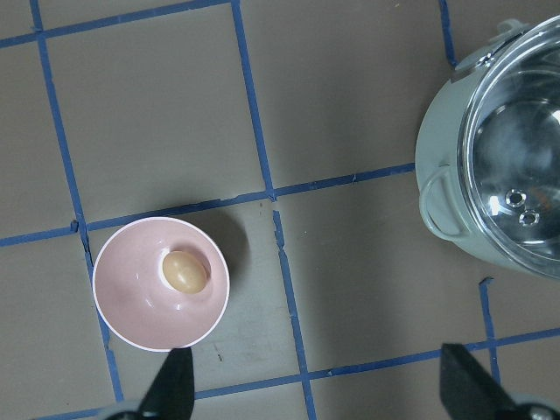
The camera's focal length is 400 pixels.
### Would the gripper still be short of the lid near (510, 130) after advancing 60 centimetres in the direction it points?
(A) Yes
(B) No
B

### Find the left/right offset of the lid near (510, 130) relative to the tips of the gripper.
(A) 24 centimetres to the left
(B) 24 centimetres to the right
B

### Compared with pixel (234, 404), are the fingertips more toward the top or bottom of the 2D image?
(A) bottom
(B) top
B

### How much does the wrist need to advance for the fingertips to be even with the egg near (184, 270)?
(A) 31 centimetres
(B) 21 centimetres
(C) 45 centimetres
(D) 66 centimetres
A

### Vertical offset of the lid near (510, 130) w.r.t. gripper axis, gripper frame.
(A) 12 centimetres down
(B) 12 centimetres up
B

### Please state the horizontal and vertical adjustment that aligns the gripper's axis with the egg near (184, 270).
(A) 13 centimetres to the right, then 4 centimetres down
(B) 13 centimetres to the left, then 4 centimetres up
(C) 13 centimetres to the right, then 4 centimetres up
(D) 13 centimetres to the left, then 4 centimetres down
D

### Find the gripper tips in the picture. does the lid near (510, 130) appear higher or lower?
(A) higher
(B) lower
A

